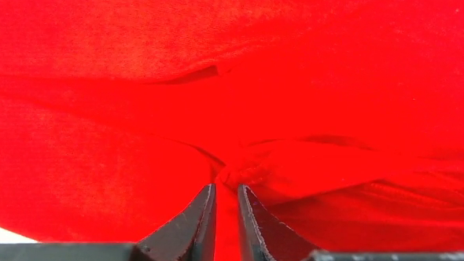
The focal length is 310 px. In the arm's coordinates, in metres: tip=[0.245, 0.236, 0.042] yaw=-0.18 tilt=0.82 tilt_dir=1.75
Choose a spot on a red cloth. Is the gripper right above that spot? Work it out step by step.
Red cloth: pixel (132, 85)
Spot straight below the gripper: (236, 187)
Gap right in the picture ~ -0.070 m
Gap up in the picture ~ 0.056 m
Picture right, in the arm's axes = (cos(yaw), sin(yaw)) = (cos(-0.18), sin(-0.18)) = (0.984, -0.179)
Picture up, in the arm's axes = (-sin(yaw), cos(yaw)) = (0.179, 0.984)
Move = gap right * picture right + gap up * picture up = -0.070 * (0.984, -0.179) + 0.056 * (0.179, 0.984) = (-0.059, 0.068) m
New position = tip + move = (0.245, 0.236) + (-0.059, 0.068) = (0.186, 0.304) m
Length of the move = sqrt((-0.059)**2 + 0.068**2) = 0.090 m
Lined up (within 0.02 m)? 0.090 >= 0.02, so no
